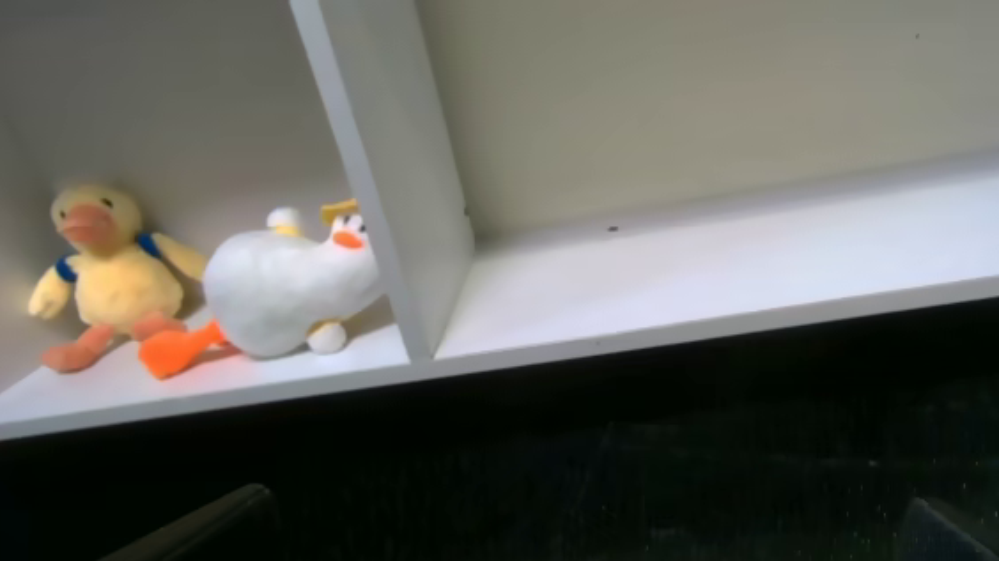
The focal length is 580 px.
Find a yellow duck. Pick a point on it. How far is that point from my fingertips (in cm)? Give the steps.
Where the fingertips would meet: at (558, 529), depth ~ 9.7 cm
Yellow duck: at (117, 273), depth ~ 41.3 cm
Forward = object depth - fingertip depth = 41.3 - 9.7 = 31.6 cm
Right of the fingertips ~ -31.6 cm
Down from the fingertips ~ -7.1 cm
Straight-line distance = sqrt(forward**2 + right**2 + down**2) = sqrt(31.6**2 + (-31.6)**2 + (-7.1)**2) = 45.2 cm
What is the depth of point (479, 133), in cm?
45.1
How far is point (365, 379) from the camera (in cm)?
32.8
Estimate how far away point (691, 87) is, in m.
0.437
